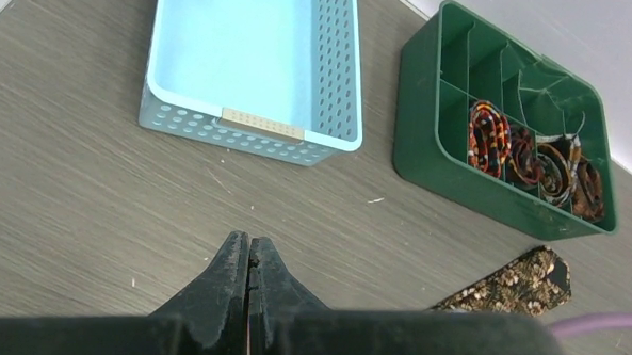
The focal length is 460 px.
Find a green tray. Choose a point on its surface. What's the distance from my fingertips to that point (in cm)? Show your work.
Where the fingertips would meet: at (246, 248), depth ≈ 14.9 cm
Green tray: at (469, 64), depth ≈ 57.9 cm
Ahead = object depth − fingertip depth = 57.9 − 14.9 = 43.0 cm
Right of the fingertips ≈ 27.5 cm
Down from the fingertips ≈ -18.0 cm
Total distance = √(ahead² + right² + down²) = √(43.0² + 27.5² + (-18.0)²) = 54.1 cm
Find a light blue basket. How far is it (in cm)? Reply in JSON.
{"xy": [253, 78], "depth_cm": 51.2}
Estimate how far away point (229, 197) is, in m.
0.457
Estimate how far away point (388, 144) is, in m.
0.568
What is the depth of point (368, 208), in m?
0.524
